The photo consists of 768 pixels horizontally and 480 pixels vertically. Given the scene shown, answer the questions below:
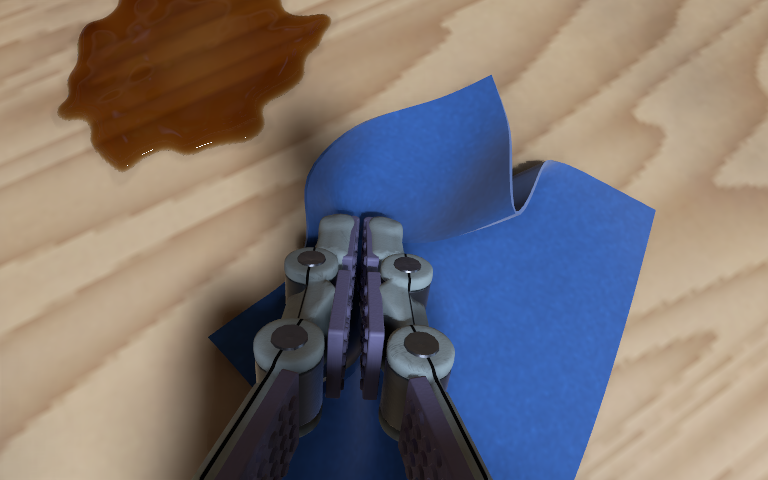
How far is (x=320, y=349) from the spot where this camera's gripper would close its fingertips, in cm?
5.1

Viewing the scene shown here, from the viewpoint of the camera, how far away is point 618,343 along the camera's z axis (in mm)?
160

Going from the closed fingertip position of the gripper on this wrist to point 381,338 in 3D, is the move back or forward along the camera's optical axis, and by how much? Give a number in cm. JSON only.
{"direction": "back", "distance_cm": 4.2}

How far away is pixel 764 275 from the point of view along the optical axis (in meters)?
0.173

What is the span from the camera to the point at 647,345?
162mm

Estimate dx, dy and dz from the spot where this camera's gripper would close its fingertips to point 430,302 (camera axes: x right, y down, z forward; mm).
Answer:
(25, 13, 14)

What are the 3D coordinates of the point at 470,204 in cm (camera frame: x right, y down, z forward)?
(2.9, -1.2, 14.7)

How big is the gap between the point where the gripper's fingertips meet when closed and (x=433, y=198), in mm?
43

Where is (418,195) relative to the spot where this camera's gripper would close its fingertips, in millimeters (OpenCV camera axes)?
(21, -26, 25)

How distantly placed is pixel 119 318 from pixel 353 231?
88 millimetres

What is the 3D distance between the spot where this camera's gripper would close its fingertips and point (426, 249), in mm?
34

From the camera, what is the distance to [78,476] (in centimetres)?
13.7

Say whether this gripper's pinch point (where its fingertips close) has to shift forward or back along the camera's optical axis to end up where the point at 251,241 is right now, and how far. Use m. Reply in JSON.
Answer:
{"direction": "forward", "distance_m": 0.021}

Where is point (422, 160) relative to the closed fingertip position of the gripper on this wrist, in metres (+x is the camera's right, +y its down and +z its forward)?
(0.023, -0.040, 0.029)

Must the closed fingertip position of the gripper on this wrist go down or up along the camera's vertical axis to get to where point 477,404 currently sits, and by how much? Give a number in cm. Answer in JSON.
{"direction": "down", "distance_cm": 4.8}

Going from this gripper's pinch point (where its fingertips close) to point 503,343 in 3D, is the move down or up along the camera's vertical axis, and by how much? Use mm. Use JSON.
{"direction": "down", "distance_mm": 28}

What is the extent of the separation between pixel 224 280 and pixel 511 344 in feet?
0.349

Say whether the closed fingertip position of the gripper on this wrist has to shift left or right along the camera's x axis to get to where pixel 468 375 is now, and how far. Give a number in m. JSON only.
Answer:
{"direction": "right", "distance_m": 0.038}

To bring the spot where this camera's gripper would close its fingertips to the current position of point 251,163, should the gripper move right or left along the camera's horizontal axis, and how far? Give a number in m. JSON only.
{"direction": "left", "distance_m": 0.043}

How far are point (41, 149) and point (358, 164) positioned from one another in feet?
0.392
